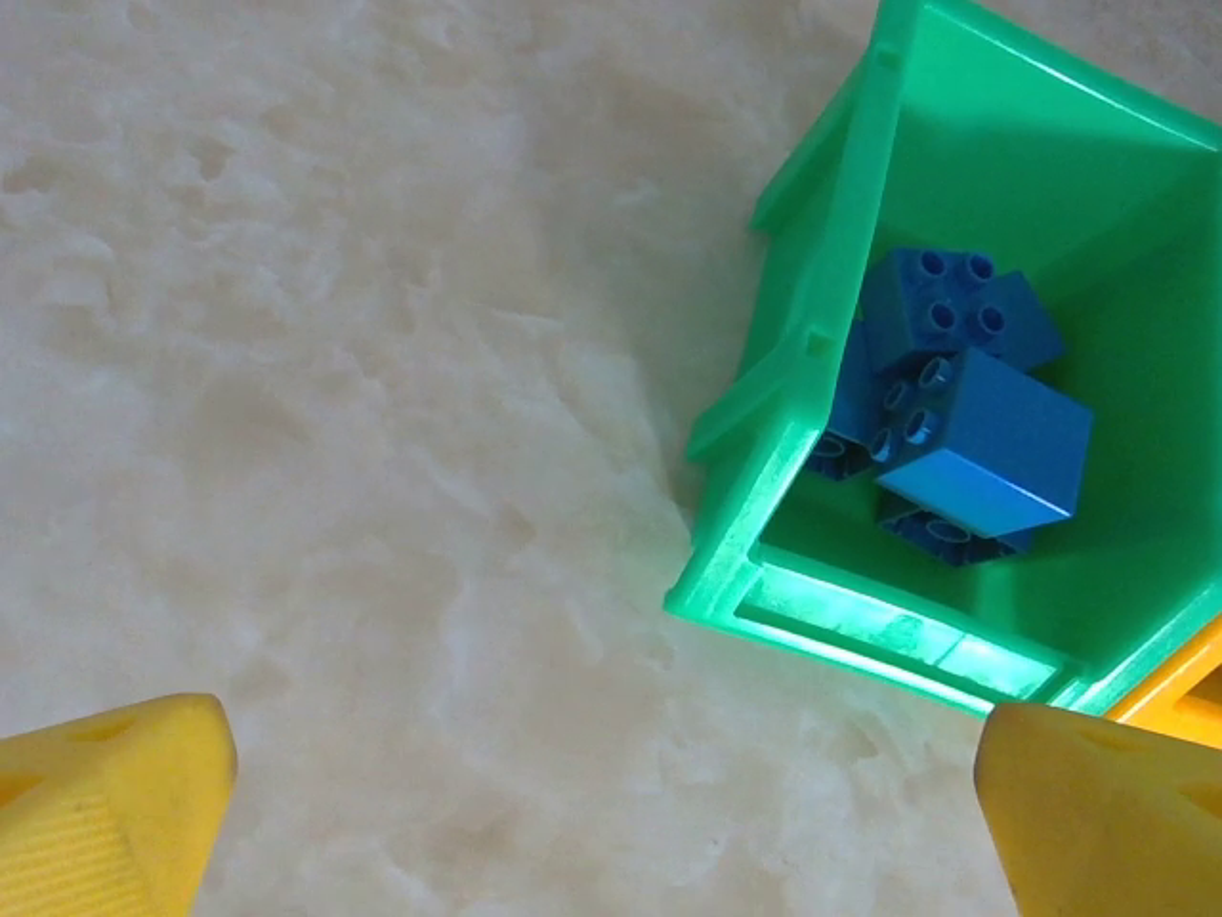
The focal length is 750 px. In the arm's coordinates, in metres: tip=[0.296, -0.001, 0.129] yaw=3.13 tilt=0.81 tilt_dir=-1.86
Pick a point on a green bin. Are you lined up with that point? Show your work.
Green bin: at (969, 138)
Spot straight below the gripper: (485, 722)
Offset right in the image ≈ 0.135 m
Offset up in the image ≈ 0.175 m
Image right, in the arm's axes = (cos(yaw), sin(yaw)) = (cos(3.13), sin(3.13)) = (-1.000, 0.012)
Image up, in the arm's axes = (-sin(yaw), cos(yaw)) = (-0.012, -1.000)
Move = offset right × image right + offset up × image up = 0.135 × (-1.000, 0.012) + 0.175 × (-0.012, -1.000) = (-0.137, -0.173) m
New position = tip + move = (0.296, -0.001) + (-0.137, -0.173) = (0.159, -0.174) m
Distance to move = √((-0.137)² + (-0.173)²) = 0.221 m
Lined up (within 0.02 m)? 0.221 ≥ 0.02, so no
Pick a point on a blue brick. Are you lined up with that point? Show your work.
Blue brick: at (986, 447)
Spot straight below the gripper: (485, 722)
Offset right in the image ≈ 0.111 m
Offset up in the image ≈ 0.065 m
Image right, in the arm's axes = (cos(yaw), sin(yaw)) = (cos(3.13), sin(3.13)) = (-1.000, 0.012)
Image up, in the arm's axes = (-sin(yaw), cos(yaw)) = (-0.012, -1.000)
Move = offset right × image right + offset up × image up = 0.111 × (-1.000, 0.012) + 0.065 × (-0.012, -1.000) = (-0.112, -0.064) m
New position = tip + move = (0.296, -0.001) + (-0.112, -0.064) = (0.184, -0.065) m
Distance to move = √((-0.112)² + (-0.064)²) = 0.129 m
Lined up (within 0.02 m)? 0.129 ≥ 0.02, so no
